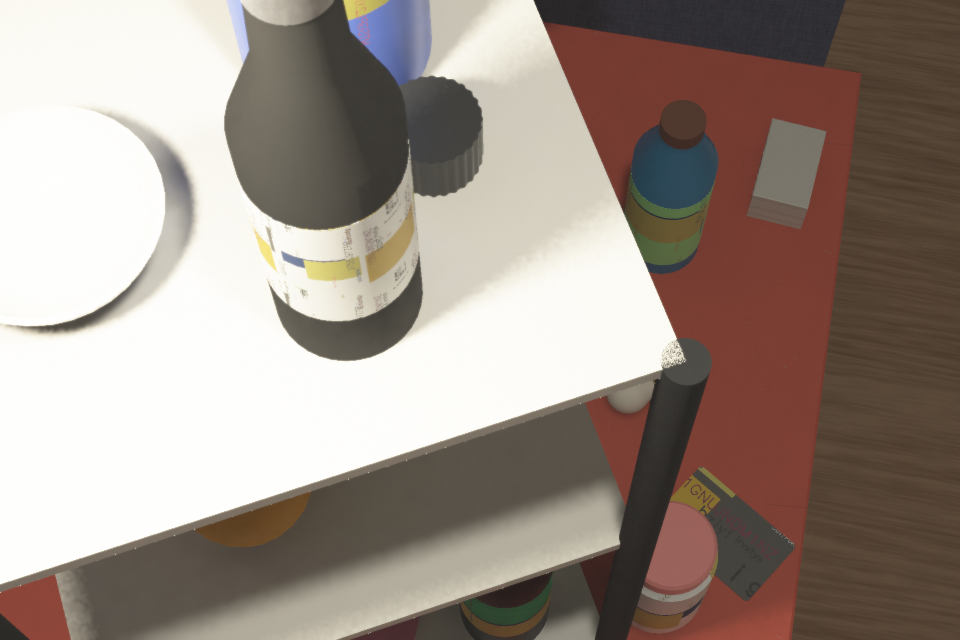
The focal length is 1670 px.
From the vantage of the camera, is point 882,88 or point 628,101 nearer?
point 628,101

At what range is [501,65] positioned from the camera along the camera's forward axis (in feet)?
2.356

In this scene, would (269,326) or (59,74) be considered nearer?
(269,326)

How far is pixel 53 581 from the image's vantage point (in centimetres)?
114.3

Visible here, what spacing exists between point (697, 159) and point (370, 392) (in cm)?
50.5

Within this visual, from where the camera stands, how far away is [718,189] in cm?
126.1

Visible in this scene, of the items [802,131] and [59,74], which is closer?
[59,74]

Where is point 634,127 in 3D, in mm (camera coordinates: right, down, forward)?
(119, -148, 1283)

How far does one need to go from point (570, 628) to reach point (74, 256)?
0.545 m

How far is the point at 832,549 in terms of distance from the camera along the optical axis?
199.9 centimetres

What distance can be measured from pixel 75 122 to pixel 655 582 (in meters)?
0.503

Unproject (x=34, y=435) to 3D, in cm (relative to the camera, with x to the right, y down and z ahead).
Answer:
(-17.4, 4.5, 65.2)

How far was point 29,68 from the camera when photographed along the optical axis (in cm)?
72.0

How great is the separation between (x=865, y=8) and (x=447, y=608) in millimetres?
1453

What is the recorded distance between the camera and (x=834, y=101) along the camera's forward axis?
129.1cm

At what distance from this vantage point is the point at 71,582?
880 mm

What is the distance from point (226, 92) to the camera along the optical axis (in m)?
0.714
